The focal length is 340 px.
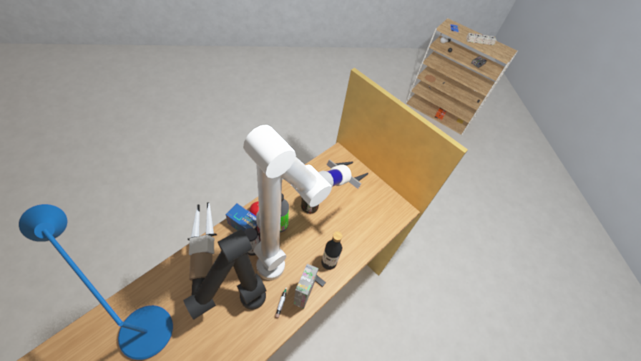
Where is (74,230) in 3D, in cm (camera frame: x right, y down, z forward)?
(-148.4, 30.4, 207.4)

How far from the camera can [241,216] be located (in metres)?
1.29

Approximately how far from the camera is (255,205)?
1335 mm

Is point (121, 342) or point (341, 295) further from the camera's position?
point (341, 295)

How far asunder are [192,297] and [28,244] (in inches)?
64.08

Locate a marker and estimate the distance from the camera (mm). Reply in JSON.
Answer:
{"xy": [280, 304], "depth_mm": 1183}

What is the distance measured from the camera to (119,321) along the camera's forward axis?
82.6 centimetres

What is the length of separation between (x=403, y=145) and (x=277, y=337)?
2.689ft

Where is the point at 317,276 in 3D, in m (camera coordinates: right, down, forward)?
(-0.012, 0.350, 1.255)

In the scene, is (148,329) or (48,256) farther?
(48,256)

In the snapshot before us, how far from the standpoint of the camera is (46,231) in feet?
2.81

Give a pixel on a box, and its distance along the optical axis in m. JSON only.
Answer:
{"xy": [241, 218], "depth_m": 1.286}

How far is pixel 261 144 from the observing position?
69.9cm

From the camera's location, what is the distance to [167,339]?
108.7cm

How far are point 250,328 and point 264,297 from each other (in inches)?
4.13

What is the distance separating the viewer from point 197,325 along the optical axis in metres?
1.13

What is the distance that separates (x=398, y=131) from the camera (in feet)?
4.28

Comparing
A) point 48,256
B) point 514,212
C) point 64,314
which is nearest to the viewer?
point 64,314

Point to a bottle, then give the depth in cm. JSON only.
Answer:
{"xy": [332, 251], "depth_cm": 116.2}

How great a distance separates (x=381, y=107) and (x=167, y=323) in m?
1.05
